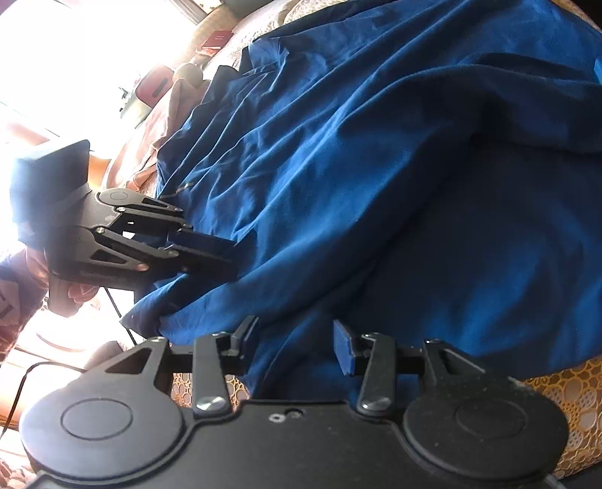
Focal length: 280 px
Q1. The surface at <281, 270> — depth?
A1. About 19.1 cm.

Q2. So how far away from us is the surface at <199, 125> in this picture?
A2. About 42.1 cm.

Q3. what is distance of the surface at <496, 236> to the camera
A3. About 13.1 cm.

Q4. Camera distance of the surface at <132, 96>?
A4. About 58.6 cm.

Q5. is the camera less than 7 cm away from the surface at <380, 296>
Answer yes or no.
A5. No.

